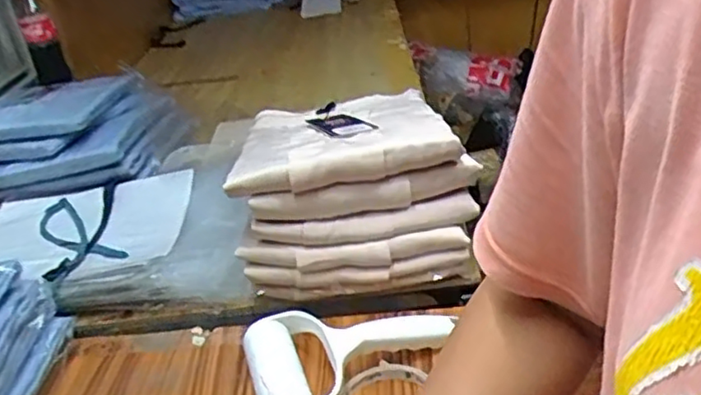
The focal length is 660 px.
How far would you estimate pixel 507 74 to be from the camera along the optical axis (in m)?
1.92

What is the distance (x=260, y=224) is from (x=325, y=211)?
59 millimetres

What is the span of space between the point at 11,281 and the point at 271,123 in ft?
1.09

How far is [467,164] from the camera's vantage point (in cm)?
59.6

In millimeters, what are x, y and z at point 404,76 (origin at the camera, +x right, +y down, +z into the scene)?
(104, -233, 1264)

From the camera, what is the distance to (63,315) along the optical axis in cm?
62.4

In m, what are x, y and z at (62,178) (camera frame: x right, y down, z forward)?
(-0.369, -0.025, 0.840)

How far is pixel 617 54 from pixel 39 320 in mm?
535

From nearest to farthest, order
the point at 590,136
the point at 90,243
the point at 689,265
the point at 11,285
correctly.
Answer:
1. the point at 689,265
2. the point at 590,136
3. the point at 11,285
4. the point at 90,243

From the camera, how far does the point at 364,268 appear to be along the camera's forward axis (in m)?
0.60

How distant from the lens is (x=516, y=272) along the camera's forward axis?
1.101ft

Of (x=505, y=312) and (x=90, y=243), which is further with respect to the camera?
(x=90, y=243)

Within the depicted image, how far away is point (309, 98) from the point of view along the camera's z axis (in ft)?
3.84

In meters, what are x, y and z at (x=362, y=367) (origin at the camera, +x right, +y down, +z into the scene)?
(0.010, 0.143, 0.555)

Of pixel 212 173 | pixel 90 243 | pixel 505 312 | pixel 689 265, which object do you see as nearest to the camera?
pixel 689 265

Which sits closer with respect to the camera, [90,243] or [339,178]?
[339,178]

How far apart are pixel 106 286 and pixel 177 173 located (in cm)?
23.2

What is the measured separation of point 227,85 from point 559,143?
1.06 meters

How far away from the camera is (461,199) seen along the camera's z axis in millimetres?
609

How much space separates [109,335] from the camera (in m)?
0.65

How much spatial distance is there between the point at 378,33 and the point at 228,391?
3.681ft

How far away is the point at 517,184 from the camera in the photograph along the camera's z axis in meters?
0.32

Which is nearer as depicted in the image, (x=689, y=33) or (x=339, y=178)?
(x=689, y=33)
